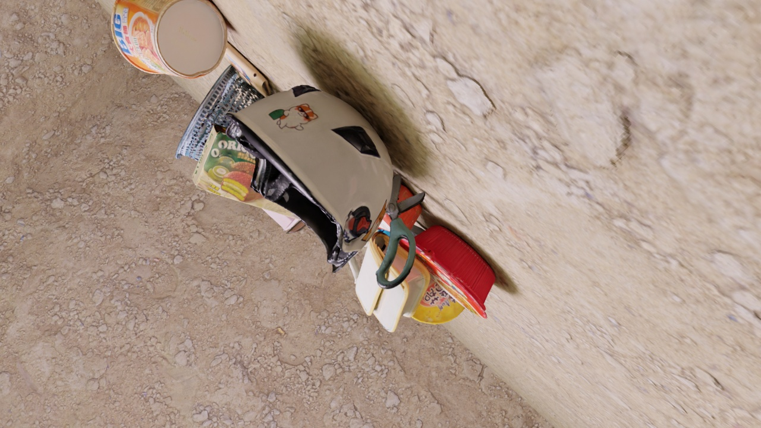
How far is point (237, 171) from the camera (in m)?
1.01
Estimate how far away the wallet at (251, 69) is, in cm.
101.5
